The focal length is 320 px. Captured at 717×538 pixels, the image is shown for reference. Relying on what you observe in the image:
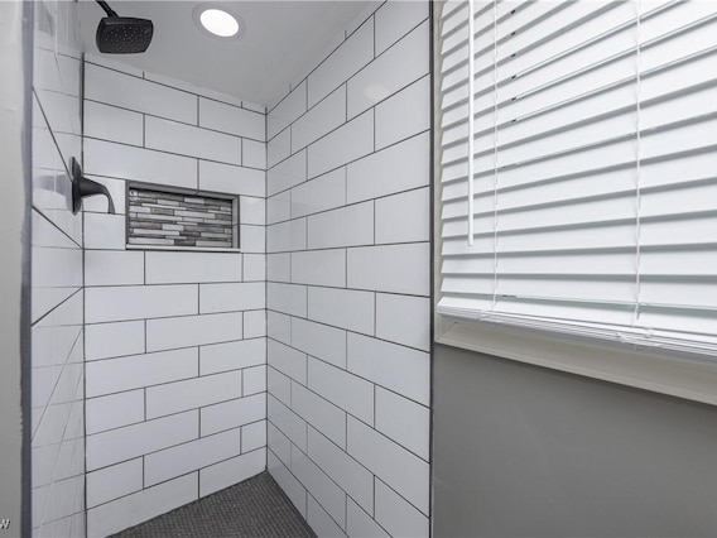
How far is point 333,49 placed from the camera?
1.12m

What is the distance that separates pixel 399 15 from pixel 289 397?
139cm

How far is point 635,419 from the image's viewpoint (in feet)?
1.67

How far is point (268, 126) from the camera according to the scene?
5.11 feet

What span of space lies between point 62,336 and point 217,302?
2.78 ft

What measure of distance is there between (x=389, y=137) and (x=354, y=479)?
3.44 ft

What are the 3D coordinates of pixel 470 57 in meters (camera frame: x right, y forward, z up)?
(0.22, 0.66, 0.42)

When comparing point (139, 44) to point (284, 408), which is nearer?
point (139, 44)

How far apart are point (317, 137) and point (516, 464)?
113 centimetres

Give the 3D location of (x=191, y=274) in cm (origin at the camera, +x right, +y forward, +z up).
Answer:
(-71, 134, -2)

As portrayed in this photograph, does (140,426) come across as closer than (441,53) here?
No

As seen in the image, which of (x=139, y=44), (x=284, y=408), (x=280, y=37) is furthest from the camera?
(x=284, y=408)

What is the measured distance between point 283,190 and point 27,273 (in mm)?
1177

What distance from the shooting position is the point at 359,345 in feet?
3.30

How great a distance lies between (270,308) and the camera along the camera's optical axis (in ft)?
5.00

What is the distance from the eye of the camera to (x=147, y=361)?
1245mm

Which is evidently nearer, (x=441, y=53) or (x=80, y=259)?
(x=441, y=53)

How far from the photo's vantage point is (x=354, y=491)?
3.39 feet

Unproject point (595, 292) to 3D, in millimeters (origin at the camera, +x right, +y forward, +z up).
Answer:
(369, 530, -37)

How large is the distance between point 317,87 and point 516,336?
1.09 m

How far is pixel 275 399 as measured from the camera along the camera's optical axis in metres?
1.49

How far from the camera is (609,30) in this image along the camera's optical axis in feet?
1.69

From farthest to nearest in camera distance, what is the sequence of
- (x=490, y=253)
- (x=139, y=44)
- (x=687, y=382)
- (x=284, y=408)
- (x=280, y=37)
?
(x=284, y=408) → (x=280, y=37) → (x=139, y=44) → (x=490, y=253) → (x=687, y=382)
